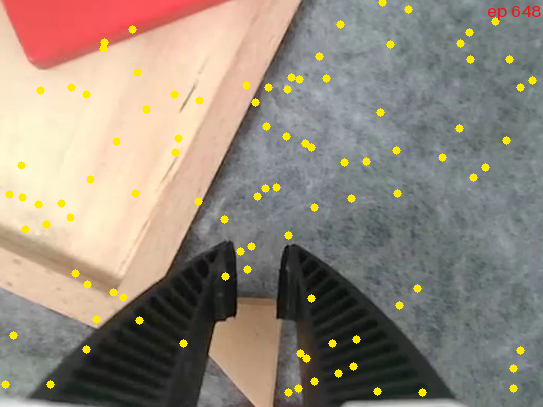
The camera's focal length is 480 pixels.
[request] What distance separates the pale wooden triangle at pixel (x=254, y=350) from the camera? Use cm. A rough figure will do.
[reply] 14 centimeters
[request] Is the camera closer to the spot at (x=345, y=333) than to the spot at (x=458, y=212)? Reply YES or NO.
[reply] YES
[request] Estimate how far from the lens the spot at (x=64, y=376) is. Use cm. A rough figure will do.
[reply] 8 centimeters
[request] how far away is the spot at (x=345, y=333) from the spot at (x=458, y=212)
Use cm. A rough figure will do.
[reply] 8 centimeters
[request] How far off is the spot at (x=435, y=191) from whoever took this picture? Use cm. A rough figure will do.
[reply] 15 centimeters
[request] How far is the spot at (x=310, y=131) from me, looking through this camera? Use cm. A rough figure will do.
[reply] 15 centimeters
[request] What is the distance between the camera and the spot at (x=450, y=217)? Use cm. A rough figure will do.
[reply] 15 centimeters
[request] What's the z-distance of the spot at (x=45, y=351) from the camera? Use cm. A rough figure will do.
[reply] 14 centimeters
